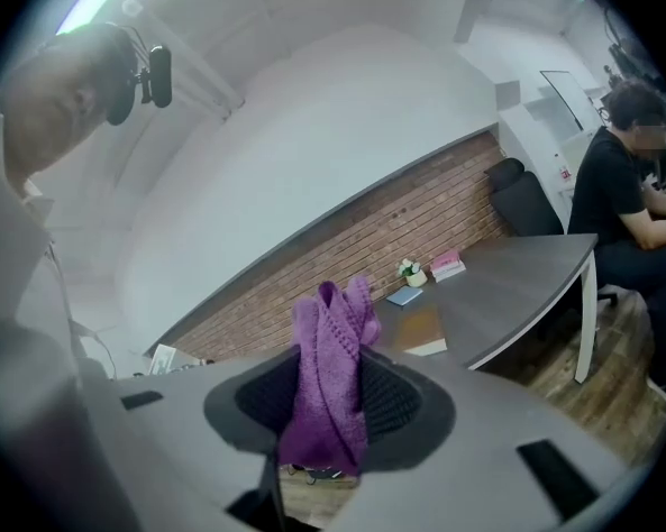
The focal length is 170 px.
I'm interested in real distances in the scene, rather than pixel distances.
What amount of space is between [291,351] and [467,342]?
501mm

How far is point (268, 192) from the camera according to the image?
1.08 m

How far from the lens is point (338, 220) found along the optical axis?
1154 millimetres

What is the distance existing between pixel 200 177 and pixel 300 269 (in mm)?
1286

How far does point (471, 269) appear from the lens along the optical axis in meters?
0.71

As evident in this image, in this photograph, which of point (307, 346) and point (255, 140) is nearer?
point (307, 346)

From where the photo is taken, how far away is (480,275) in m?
0.62

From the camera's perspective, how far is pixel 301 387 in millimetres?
88

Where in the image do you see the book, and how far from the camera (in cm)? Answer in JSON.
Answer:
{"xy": [425, 331], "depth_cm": 46.6}

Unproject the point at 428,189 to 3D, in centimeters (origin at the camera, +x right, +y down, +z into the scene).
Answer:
(65.7, -52.5, 101.9)

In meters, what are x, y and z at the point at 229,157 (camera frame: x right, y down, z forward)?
(-0.853, -0.904, 1.126)

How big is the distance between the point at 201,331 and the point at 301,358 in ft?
7.09

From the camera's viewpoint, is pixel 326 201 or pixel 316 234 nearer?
pixel 326 201

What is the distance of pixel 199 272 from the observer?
128.0 centimetres

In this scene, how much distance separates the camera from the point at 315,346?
9.4 cm

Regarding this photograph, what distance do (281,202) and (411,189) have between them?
89.2cm

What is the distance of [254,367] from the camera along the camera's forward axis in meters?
0.06

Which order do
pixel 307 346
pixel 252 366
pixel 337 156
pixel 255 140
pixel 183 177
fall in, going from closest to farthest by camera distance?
pixel 252 366, pixel 307 346, pixel 337 156, pixel 255 140, pixel 183 177

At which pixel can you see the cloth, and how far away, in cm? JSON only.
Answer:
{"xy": [327, 373], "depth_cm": 8.5}
